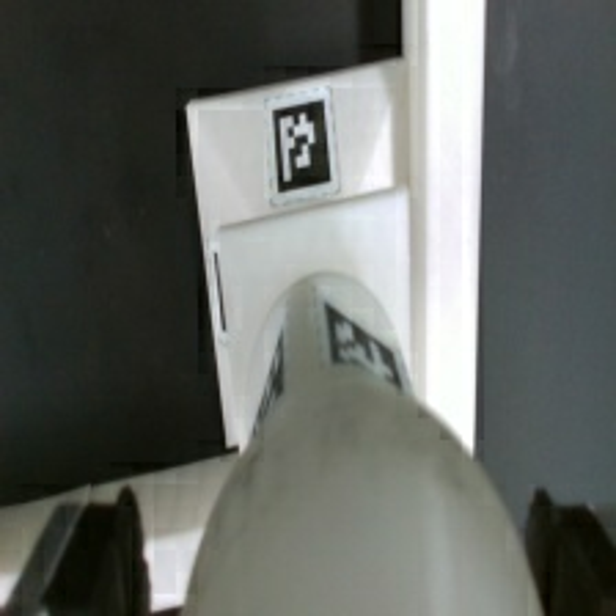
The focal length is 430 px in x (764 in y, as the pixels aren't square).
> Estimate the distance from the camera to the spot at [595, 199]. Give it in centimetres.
Around 20 centimetres.
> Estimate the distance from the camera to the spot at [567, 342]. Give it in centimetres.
Around 21 centimetres.
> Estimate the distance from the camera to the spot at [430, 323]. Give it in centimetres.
Around 17 centimetres.
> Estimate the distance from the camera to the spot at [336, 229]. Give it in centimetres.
Around 13 centimetres.
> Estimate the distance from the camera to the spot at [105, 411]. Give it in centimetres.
Around 20 centimetres.
